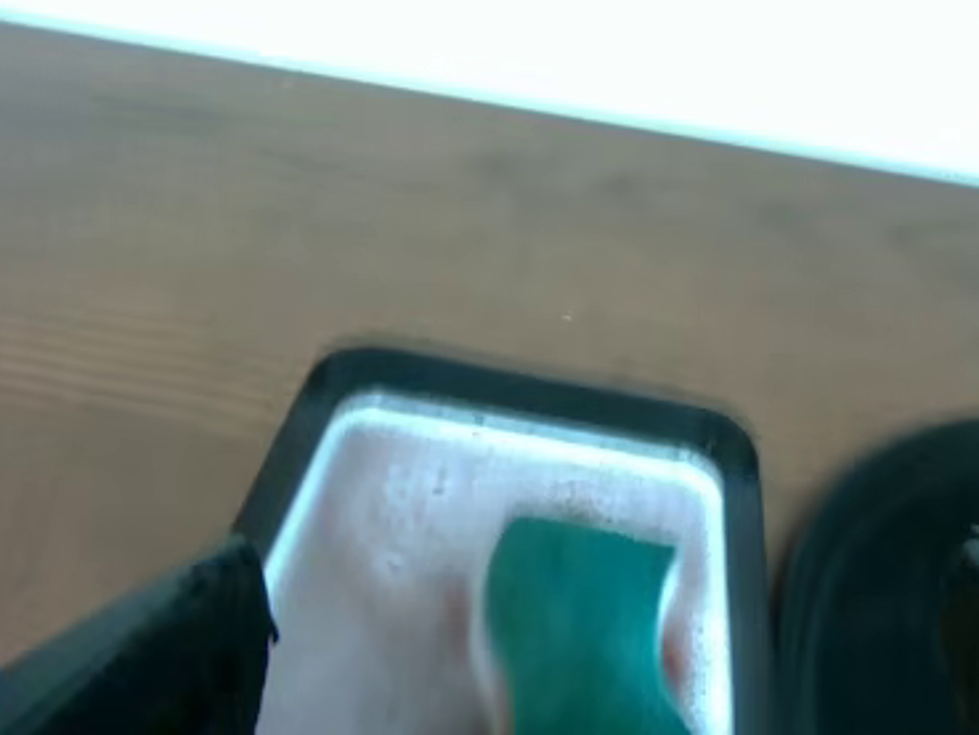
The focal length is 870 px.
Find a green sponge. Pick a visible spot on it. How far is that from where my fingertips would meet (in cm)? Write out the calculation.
Where the fingertips would meet: at (598, 585), depth ≈ 9.5 cm
Green sponge: at (574, 593), depth ≈ 29.6 cm
Ahead = object depth - fingertip depth = 29.6 - 9.5 = 20.1 cm
Right of the fingertips ≈ -1.0 cm
Down from the fingertips ≈ 7.4 cm
Total distance = √(ahead² + right² + down²) = √(20.1² + (-1.0)² + 7.4²) = 21.4 cm
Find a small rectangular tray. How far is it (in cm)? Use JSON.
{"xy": [431, 447], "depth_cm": 36.2}
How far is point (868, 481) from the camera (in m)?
0.39
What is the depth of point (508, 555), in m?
0.30
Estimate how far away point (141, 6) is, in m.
0.59
